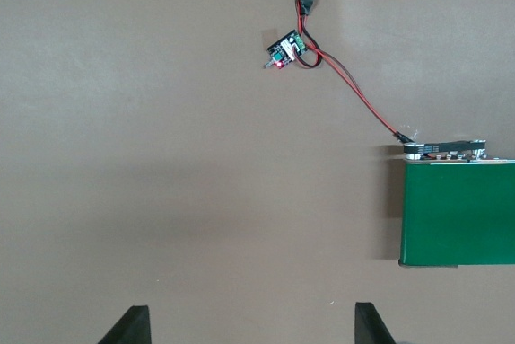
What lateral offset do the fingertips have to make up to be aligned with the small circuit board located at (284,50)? 2.2cm to the right, approximately.
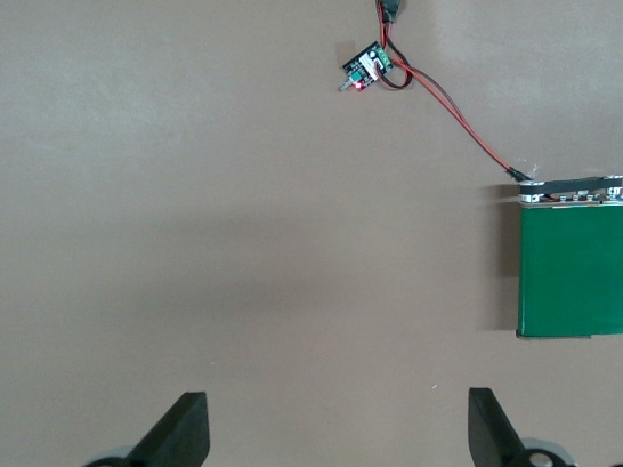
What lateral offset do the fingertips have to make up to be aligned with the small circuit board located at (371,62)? 1.2cm to the right, approximately.
